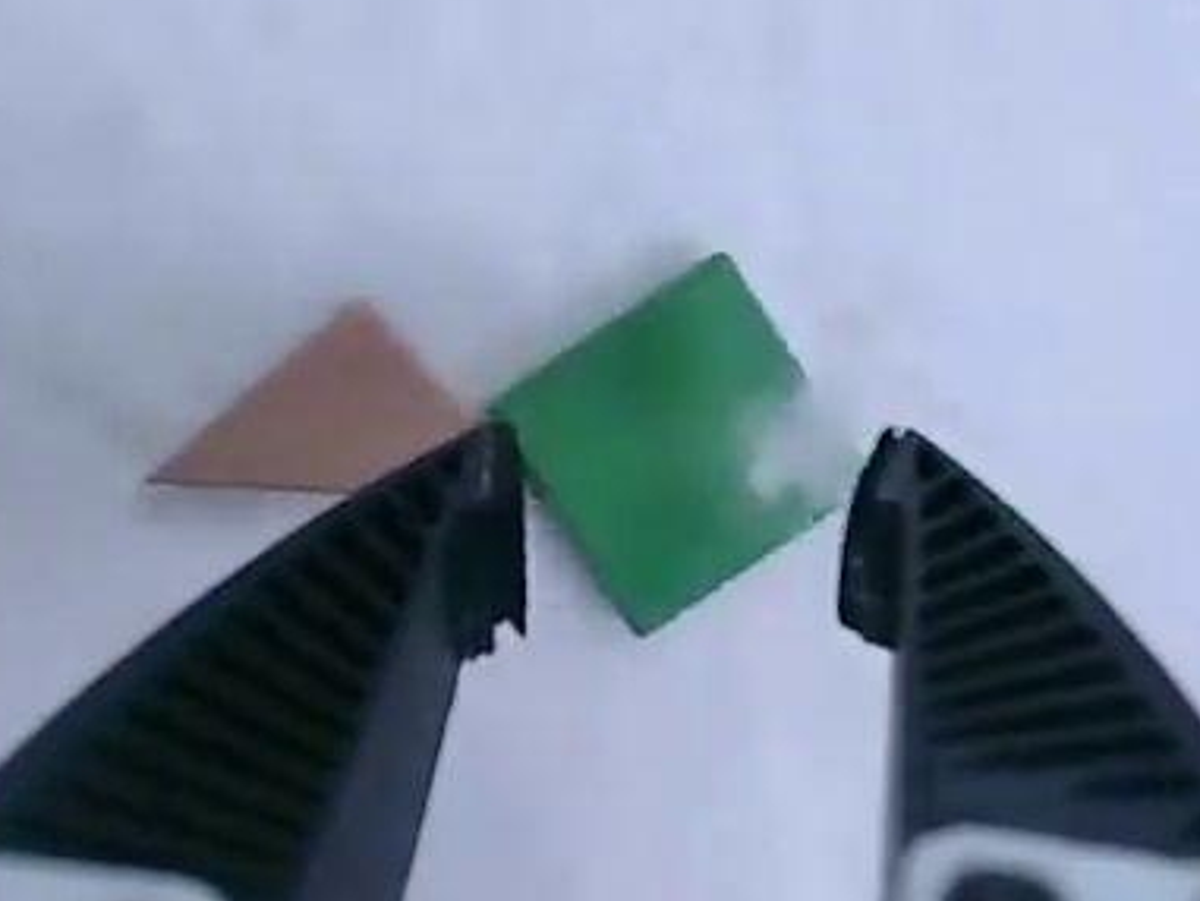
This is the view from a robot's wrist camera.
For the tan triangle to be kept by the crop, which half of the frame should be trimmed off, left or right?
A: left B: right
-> B
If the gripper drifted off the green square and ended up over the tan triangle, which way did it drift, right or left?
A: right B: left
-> B
